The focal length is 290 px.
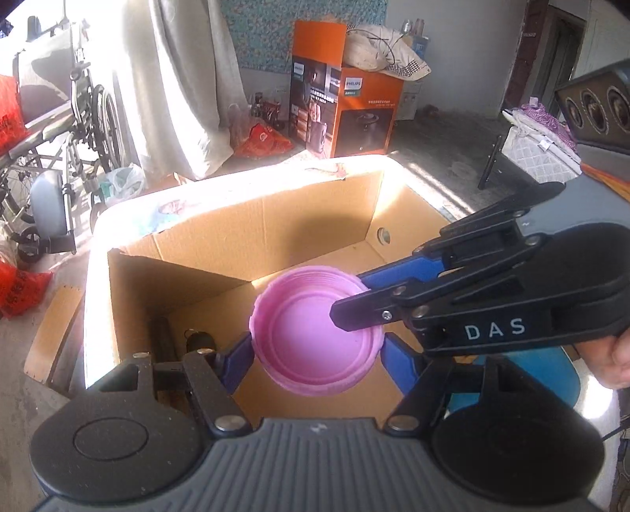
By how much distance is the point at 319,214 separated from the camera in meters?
0.33

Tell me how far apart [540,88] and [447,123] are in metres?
2.01

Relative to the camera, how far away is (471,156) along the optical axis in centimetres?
186.4

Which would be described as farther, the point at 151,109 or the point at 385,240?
the point at 151,109

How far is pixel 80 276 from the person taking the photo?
34.98 inches

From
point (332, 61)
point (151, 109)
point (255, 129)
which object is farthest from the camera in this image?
point (255, 129)

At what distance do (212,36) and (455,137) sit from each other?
1996 mm

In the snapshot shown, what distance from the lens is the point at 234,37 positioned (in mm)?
1334

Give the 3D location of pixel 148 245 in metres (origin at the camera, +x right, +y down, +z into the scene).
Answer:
(-0.157, -0.023, 0.241)

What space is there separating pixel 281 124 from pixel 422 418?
1.99 meters

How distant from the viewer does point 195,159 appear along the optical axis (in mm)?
1170

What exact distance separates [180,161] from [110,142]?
1.296 feet

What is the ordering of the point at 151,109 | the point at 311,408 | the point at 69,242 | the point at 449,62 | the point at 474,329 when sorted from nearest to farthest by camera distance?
the point at 474,329
the point at 311,408
the point at 69,242
the point at 151,109
the point at 449,62

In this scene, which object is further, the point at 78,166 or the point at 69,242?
the point at 78,166

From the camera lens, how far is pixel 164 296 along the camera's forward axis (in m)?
0.29

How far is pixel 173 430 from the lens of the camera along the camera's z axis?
54 mm

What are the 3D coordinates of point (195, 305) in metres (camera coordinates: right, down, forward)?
(-0.138, 0.040, 0.311)

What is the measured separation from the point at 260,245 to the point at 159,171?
1099mm

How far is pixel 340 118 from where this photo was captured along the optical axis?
1.30 metres

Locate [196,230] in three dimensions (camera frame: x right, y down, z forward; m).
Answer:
(-0.114, -0.036, 0.261)

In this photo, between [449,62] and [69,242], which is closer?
[69,242]

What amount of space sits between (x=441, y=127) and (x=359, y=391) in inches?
101.69

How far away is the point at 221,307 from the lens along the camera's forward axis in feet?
1.03
